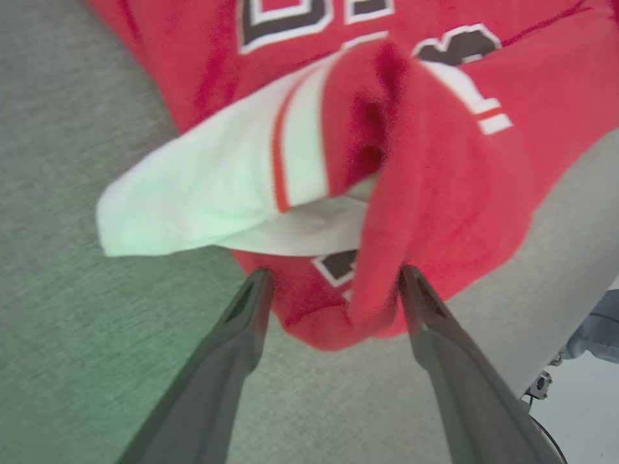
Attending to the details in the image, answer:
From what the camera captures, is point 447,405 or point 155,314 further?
point 155,314

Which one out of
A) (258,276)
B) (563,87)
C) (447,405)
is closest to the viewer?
(447,405)

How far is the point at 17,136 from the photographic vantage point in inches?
4.28

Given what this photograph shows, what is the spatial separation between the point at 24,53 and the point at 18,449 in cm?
13.5

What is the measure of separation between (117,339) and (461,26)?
22.4 centimetres

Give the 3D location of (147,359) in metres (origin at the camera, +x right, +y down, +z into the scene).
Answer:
(-0.059, 0.047, 0.122)

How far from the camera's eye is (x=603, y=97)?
0.671 feet

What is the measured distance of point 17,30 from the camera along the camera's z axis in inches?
4.25

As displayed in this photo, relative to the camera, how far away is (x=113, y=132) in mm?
116

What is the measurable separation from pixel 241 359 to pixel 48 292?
0.267ft

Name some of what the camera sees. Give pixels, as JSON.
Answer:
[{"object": "garment", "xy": [478, 193]}]

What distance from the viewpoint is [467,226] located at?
0.134m

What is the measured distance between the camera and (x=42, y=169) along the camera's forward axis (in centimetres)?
11.1

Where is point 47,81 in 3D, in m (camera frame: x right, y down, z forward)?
(-0.089, -0.051, 0.111)

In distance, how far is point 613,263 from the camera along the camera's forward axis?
0.239 meters

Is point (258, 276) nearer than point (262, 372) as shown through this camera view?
Yes

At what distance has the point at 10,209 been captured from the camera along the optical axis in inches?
4.28

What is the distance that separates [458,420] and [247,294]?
0.060m
